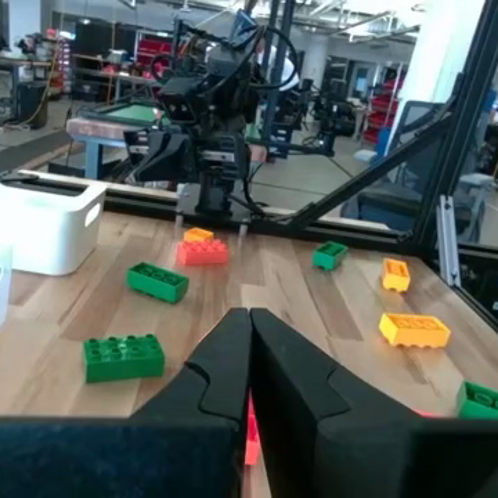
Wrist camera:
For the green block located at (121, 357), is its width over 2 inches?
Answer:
No
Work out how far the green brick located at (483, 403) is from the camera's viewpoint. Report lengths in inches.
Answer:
Approximately 14.4 inches
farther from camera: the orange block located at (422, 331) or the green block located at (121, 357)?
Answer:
The orange block
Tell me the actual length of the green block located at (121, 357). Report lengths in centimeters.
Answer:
Approximately 6.4 centimeters
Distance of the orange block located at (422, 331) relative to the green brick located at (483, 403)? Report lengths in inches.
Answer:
Approximately 4.5 inches
